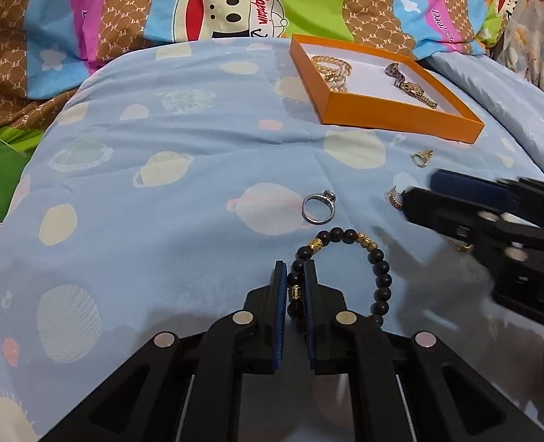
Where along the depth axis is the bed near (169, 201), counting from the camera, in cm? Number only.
15.1

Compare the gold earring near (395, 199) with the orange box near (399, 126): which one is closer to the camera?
gold earring

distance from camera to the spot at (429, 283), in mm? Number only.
131

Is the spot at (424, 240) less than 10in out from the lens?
Yes

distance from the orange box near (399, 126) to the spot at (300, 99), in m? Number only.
0.100

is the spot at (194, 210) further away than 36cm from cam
No

